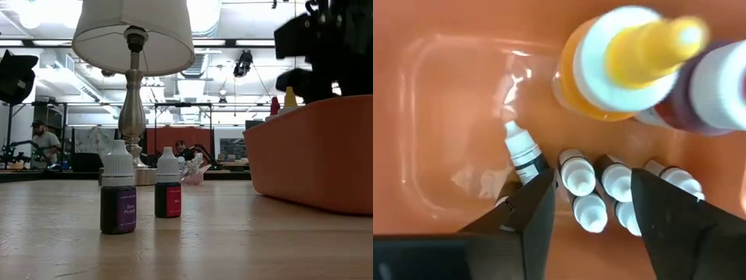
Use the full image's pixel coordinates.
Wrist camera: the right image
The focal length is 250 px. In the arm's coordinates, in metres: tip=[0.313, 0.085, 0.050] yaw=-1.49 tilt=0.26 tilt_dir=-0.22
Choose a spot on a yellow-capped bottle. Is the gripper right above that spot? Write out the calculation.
Yellow-capped bottle: pixel (626, 57)
Spot straight below the gripper: (592, 170)
Offset right in the image ≈ -0.003 m
Offset up in the image ≈ 0.042 m
Image right, in the arm's axes = (cos(yaw), sin(yaw)) = (cos(-1.49), sin(-1.49)) = (0.081, -0.997)
Image up, in the arm's axes = (-sin(yaw), cos(yaw)) = (0.997, 0.081)
Move = offset right * image right + offset up * image up = -0.003 * (0.081, -0.997) + 0.042 * (0.997, 0.081) = (0.042, 0.006) m
Goal = tip + move = (0.313, 0.085) + (0.042, 0.006) = (0.355, 0.091) m
Length of the move = sqrt(0.042^2 + 0.006^2) = 0.042 m
Lined up (within 0.02 m)? 0.042 >= 0.02, so no
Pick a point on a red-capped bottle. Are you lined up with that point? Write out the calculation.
Red-capped bottle: pixel (731, 82)
Spot straight below the gripper: (592, 170)
Offset right in the image ≈ 0.030 m
Offset up in the image ≈ 0.039 m
Image right, in the arm's axes = (cos(yaw), sin(yaw)) = (cos(-1.49), sin(-1.49)) = (0.081, -0.997)
Image up, in the arm's axes = (-sin(yaw), cos(yaw)) = (0.997, 0.081)
Move = offset right * image right + offset up * image up = 0.030 * (0.081, -0.997) + 0.039 * (0.997, 0.081) = (0.041, -0.027) m
Goal = tip + move = (0.313, 0.085) + (0.041, -0.027) = (0.354, 0.058) m
Length of the move = sqrt(0.041^2 + (-0.027)^2) = 0.049 m
Lined up (within 0.02 m)? 0.049 >= 0.02, so no
